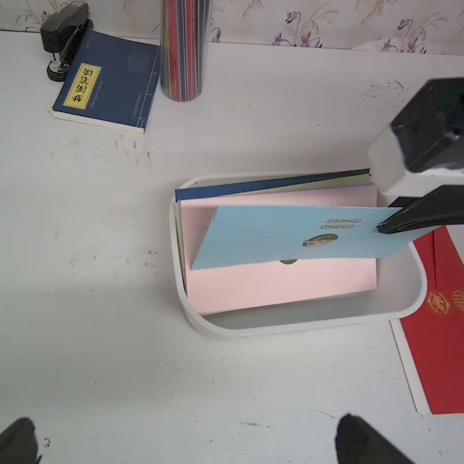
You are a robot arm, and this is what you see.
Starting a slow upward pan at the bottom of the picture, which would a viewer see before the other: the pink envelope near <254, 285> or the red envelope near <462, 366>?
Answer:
The red envelope.
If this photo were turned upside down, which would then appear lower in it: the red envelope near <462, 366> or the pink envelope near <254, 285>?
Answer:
The pink envelope.
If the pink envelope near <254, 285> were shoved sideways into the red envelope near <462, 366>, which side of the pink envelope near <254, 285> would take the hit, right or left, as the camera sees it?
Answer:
Right.
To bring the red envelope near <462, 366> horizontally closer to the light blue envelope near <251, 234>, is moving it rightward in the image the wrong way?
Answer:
Yes.
